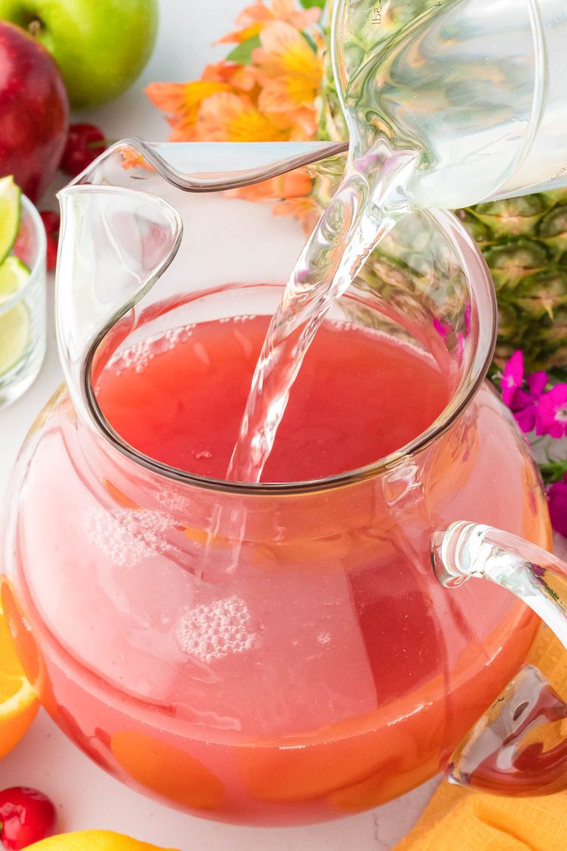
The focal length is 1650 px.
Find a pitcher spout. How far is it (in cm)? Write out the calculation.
Pixel: (106, 271)
Edges: (79, 414), (130, 190)
Size in the image = sqrt((130 - 79)^2 + (414 - 190)^2) = 230 px
True size: about 7.0 cm
Distance from the camera = focal length * true size / size in the image = 1650 * 7.0 / 230 = 50.2 cm
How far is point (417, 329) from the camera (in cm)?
55.5
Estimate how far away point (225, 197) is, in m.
0.540
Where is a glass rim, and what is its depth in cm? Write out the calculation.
Pixel: (379, 464)
Edges: (158, 475), (494, 325)
Size in the image = sqrt((494 - 158)^2 + (475 - 325)^2) = 368 px
True size: about 10.4 cm
Distance from the camera = focal length * true size / size in the image = 1650 * 10.4 / 368 = 46.6 cm
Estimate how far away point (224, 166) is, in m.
0.530
